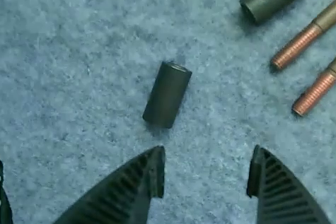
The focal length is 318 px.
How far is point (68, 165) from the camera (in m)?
0.194
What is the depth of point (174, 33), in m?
0.180
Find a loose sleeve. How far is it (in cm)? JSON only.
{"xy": [168, 95], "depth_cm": 17.1}
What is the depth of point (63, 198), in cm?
19.7
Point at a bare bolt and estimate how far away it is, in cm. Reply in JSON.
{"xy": [327, 18], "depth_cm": 16.5}
